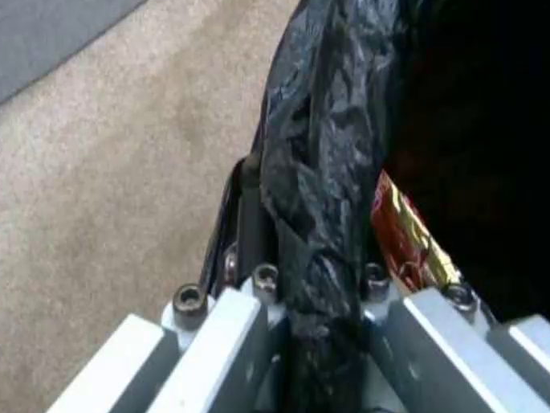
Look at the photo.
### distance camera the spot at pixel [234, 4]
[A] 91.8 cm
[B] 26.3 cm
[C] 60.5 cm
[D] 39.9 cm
C

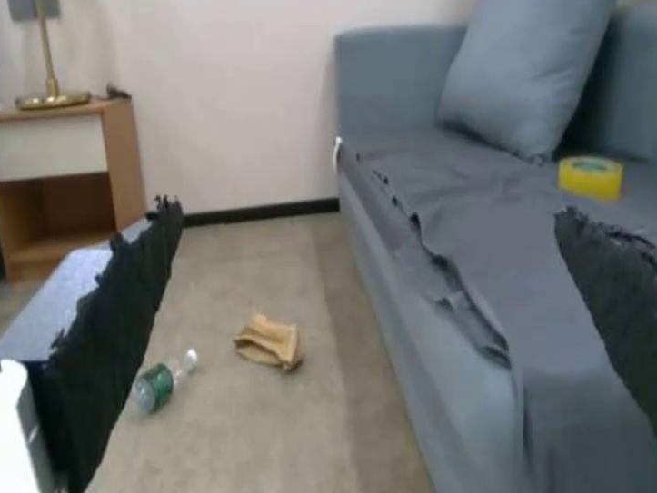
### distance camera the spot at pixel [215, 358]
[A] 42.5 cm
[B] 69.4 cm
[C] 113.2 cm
C

